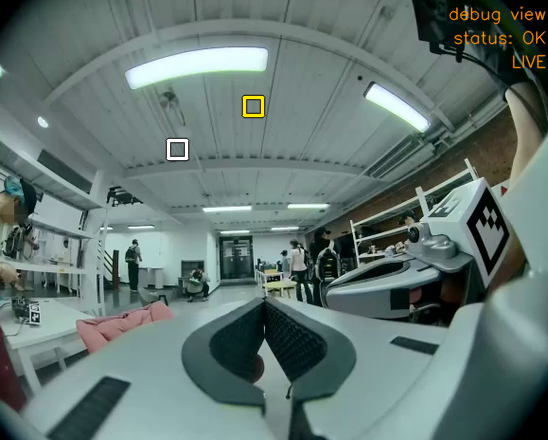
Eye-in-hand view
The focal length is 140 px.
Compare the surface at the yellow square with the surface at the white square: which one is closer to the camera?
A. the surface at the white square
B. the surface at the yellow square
B
